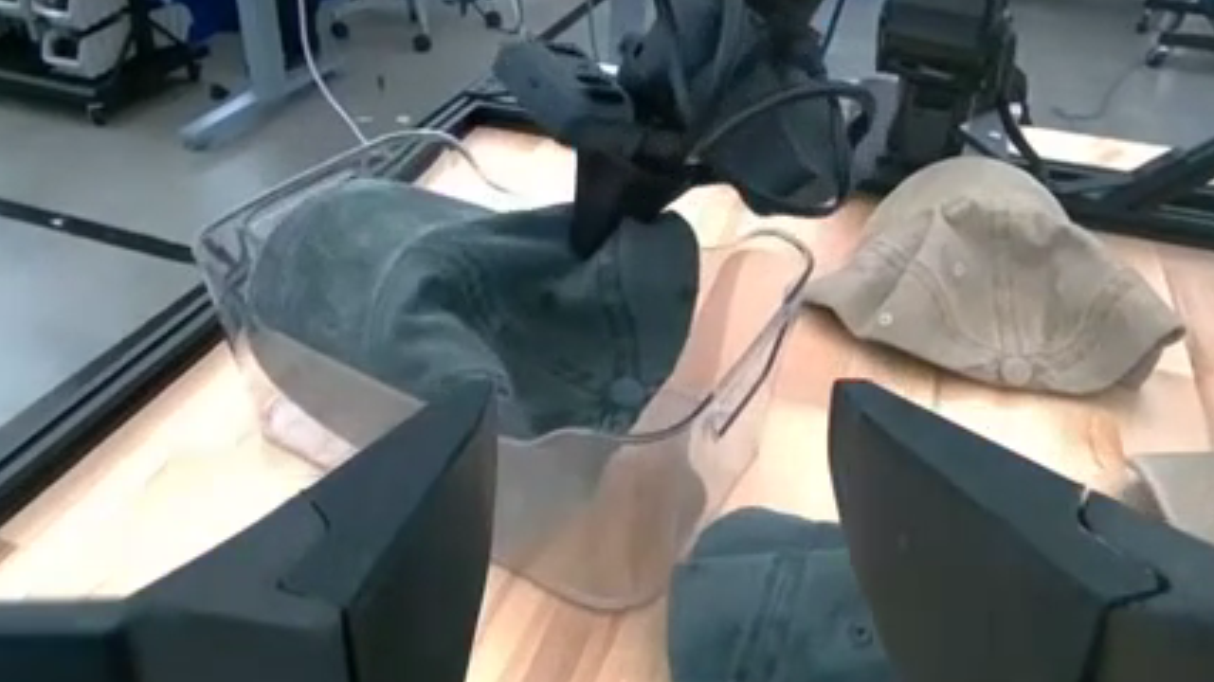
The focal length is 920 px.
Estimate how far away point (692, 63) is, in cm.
33.5
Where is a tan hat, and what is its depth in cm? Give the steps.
Location: (979, 285)
Edge pixels: (879, 203), (1097, 390)
Size in the image = √((1097 − 879)² + (390 − 203)²) = 287 px
Actual size ≈ 17.9 cm
Depth = focal length × actual size ÷ size in the image = 920 × 17.9 ÷ 287 = 57.4 cm
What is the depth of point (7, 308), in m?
2.162
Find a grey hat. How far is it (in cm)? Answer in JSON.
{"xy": [783, 680], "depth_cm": 32.5}
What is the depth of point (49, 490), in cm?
42.8
